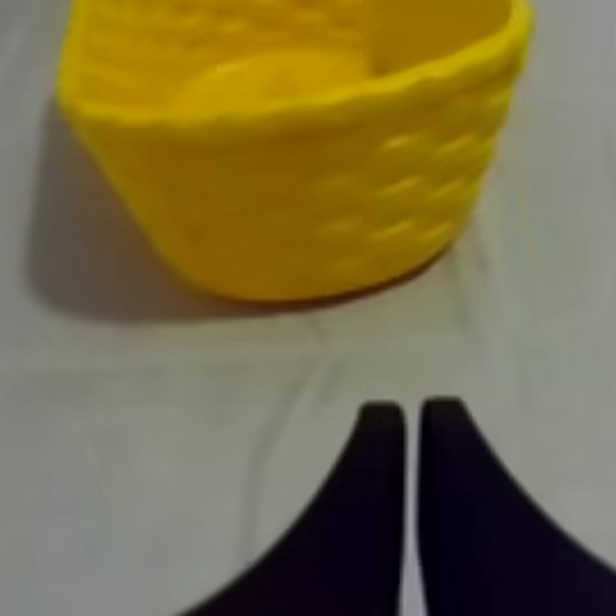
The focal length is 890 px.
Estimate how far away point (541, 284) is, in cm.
39.5
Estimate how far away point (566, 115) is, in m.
0.498
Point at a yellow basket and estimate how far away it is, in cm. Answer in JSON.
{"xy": [300, 19], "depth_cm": 50.7}
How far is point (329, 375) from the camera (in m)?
0.359
